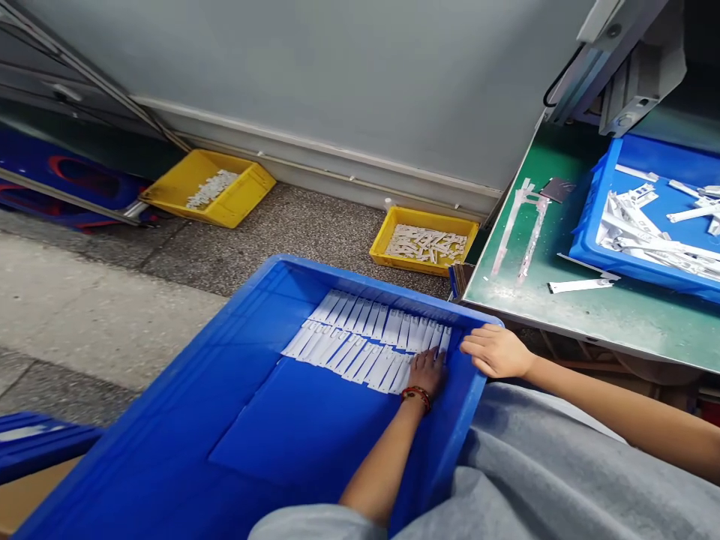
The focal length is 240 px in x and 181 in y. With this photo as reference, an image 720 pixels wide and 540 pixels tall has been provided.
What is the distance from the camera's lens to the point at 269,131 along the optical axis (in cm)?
123.4

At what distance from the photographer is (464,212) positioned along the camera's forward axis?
3.752ft

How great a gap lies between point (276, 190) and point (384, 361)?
1.629 m

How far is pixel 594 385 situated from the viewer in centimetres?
21.6

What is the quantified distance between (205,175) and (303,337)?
181.5cm

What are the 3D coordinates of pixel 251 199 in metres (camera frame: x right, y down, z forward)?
(-0.618, -0.568, 1.767)

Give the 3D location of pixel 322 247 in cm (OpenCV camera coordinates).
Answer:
(-19.5, -17.3, 155.1)

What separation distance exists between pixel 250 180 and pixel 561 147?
1.662 metres

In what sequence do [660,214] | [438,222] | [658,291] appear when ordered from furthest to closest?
[438,222], [660,214], [658,291]

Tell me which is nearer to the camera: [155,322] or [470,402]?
[470,402]

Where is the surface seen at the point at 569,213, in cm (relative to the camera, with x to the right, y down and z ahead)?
(39.3, -14.8, 37.4)

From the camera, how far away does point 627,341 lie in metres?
0.274

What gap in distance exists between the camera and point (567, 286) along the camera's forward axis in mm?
322

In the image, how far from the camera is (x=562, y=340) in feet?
2.824

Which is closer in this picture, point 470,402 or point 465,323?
point 470,402

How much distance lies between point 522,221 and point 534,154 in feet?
0.799

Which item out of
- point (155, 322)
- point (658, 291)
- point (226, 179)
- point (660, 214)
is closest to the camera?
point (658, 291)

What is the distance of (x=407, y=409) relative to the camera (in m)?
0.432

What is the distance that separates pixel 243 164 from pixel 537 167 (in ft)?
5.659

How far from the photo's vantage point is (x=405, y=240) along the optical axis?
1407 millimetres

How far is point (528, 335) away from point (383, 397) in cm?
88.2

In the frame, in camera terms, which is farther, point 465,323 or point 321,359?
point 321,359

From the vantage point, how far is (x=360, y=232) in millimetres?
1530
